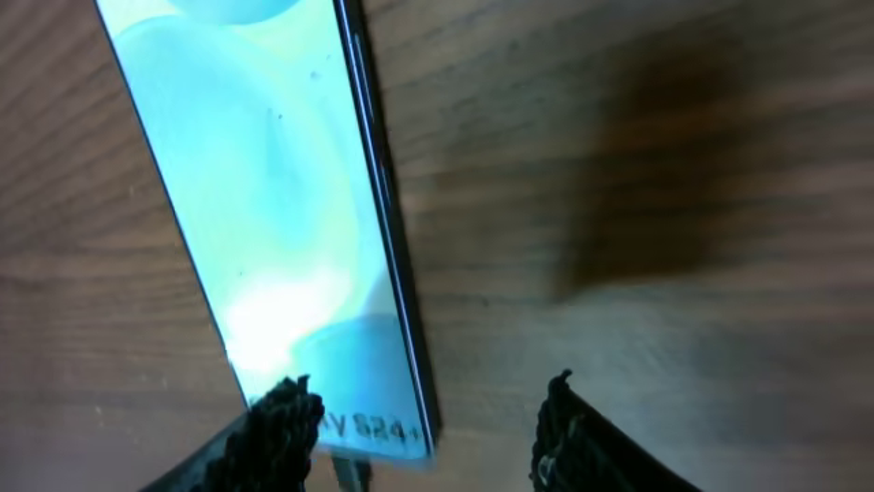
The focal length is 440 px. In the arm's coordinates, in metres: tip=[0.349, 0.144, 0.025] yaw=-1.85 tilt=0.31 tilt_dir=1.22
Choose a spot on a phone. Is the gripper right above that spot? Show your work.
Phone: at (247, 73)
Going straight down, the gripper lands at: (472, 319)
Offset right in the picture ≈ -0.059 m
Offset up in the picture ≈ 0.064 m
Picture right, in the arm's axes = (cos(yaw), sin(yaw)) = (cos(-1.85), sin(-1.85)) = (-0.276, -0.961)
Picture up, in the arm's axes = (-sin(yaw), cos(yaw)) = (0.961, -0.276)
Move = offset right × picture right + offset up × picture up = -0.059 × (-0.276, -0.961) + 0.064 × (0.961, -0.276) = (0.078, 0.039) m
New position = tip + move = (0.349, 0.144) + (0.078, 0.039) = (0.427, 0.183) m
Distance to move = √(0.078² + 0.039²) = 0.087 m
Lined up (within 0.02 m)? 0.087 ≥ 0.02, so no
